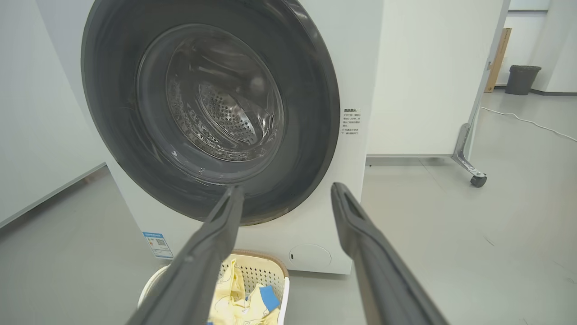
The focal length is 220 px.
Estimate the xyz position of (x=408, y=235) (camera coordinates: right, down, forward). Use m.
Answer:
(0.404, 0.250, 0.743)

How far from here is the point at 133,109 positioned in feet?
1.462

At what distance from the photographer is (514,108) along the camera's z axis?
194.7 cm

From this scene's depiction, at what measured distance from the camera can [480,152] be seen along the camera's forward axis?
48.32 inches

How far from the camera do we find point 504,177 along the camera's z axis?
1.005 metres

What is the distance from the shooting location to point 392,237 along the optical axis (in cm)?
74.3

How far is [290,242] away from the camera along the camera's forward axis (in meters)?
0.564

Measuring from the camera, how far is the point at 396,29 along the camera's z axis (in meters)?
0.876

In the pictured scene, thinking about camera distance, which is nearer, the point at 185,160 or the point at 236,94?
the point at 236,94

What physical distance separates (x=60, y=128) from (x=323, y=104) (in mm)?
1328

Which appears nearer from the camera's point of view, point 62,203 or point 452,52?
point 452,52

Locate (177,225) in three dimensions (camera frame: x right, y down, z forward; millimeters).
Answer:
(-290, 170, 590)

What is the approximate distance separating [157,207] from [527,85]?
3.807 meters

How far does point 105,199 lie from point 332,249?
108.3 cm

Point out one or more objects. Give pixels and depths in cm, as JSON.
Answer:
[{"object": "dark bin", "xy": [522, 79], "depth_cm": 248.5}, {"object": "door", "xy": [311, 113], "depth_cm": 36.8}]

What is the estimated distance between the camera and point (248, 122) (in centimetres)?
47.0

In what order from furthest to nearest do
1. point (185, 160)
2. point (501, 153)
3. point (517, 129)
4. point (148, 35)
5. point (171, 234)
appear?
point (517, 129) > point (501, 153) > point (171, 234) > point (185, 160) > point (148, 35)

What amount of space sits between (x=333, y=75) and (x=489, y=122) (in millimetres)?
1965
